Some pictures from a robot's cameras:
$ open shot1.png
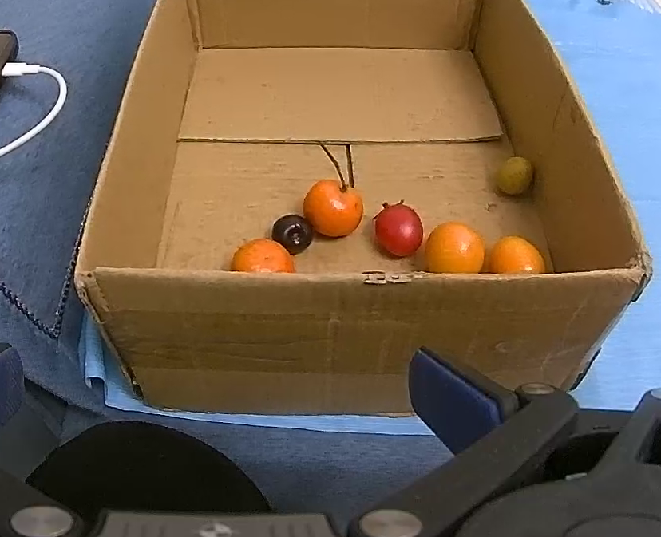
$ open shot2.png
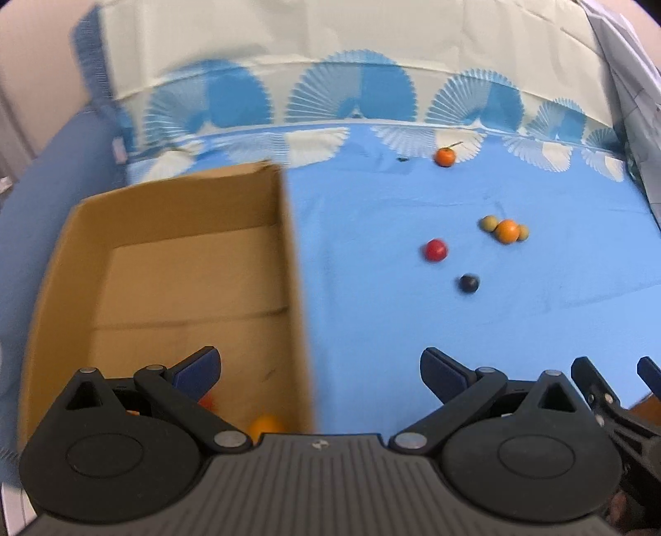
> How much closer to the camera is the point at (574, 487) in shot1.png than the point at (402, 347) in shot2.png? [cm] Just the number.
27.1
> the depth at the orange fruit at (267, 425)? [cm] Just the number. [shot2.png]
24.2
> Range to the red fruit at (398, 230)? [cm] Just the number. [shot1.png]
37.7
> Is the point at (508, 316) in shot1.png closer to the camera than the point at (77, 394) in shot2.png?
No
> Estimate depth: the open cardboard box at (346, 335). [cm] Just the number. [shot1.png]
28.8
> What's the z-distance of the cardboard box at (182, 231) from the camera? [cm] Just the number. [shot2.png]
38.8
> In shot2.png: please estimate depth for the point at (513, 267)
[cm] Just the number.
39.5
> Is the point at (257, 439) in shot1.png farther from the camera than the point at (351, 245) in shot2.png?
No
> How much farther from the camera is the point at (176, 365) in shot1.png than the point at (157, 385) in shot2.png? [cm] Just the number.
23.3
